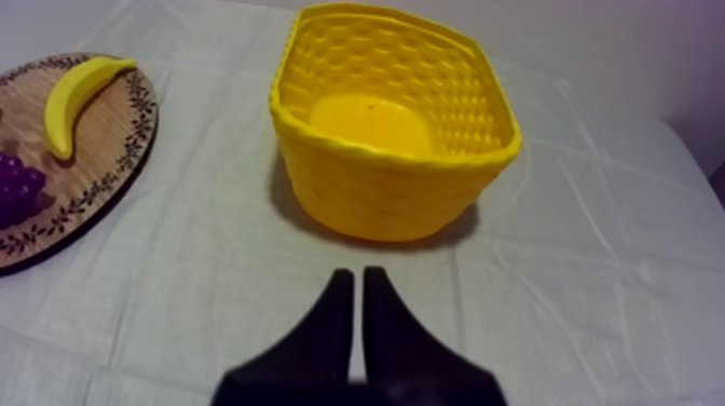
1. How far does point [670, 261] lie from the point of view of this shot?
A) 40.0 cm B) 21.3 cm
A
2. Taking depth into account, what's the distance between point [174, 75] and point [571, 200]?
A) 23.8 cm B) 45.9 cm
B
3. Given point [56, 224] and point [174, 75], return the one closer to the camera.
A) point [174, 75] B) point [56, 224]
B
